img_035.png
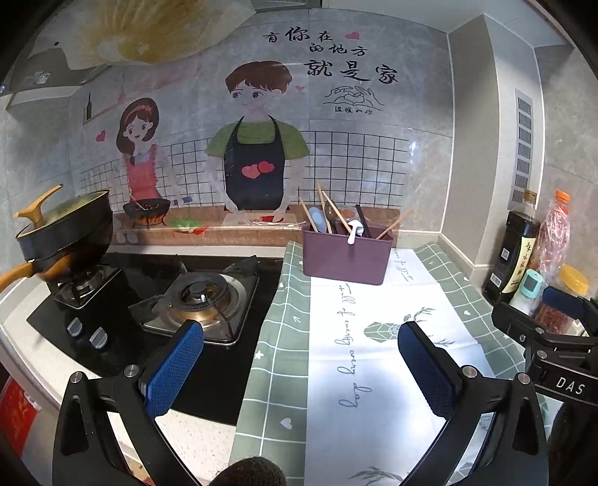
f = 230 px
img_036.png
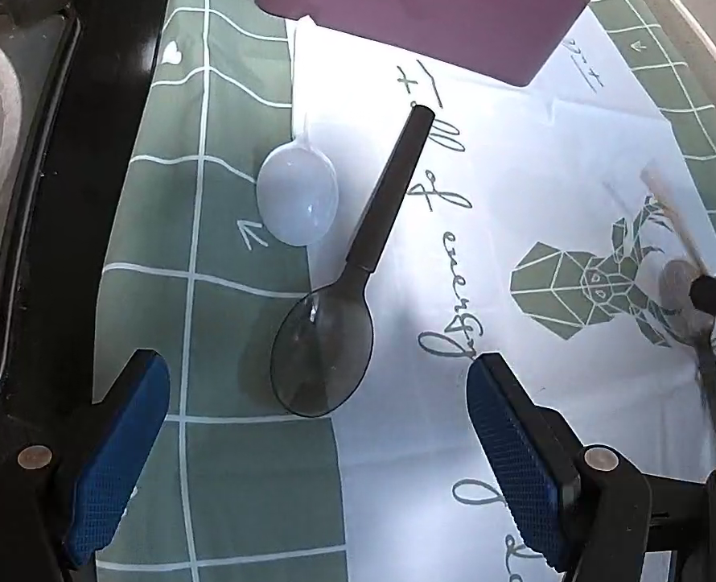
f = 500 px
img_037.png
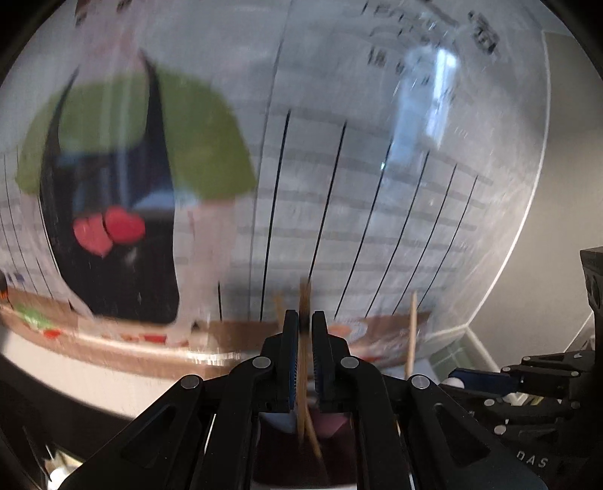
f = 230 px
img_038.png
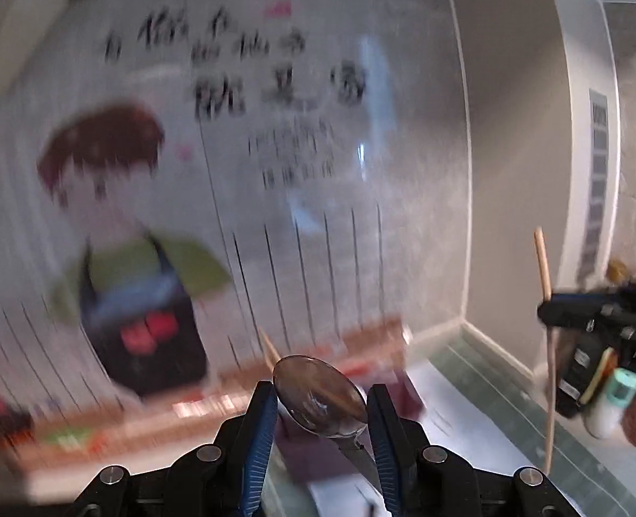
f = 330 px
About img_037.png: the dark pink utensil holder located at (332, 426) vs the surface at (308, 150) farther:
dark pink utensil holder located at (332, 426)
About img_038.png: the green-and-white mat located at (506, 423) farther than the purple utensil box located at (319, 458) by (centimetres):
5.6
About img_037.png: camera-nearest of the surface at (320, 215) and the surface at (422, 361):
surface at (320, 215)
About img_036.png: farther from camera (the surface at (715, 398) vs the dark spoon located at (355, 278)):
surface at (715, 398)
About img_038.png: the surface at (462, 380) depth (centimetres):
51.1
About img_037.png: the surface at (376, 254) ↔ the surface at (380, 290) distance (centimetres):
5.0
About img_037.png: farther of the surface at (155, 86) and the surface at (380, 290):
surface at (380, 290)
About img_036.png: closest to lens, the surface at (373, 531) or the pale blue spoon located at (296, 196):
surface at (373, 531)
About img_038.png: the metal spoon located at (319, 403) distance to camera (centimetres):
12.4
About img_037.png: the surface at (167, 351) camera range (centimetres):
22.6
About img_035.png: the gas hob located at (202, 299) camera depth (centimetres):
38.7
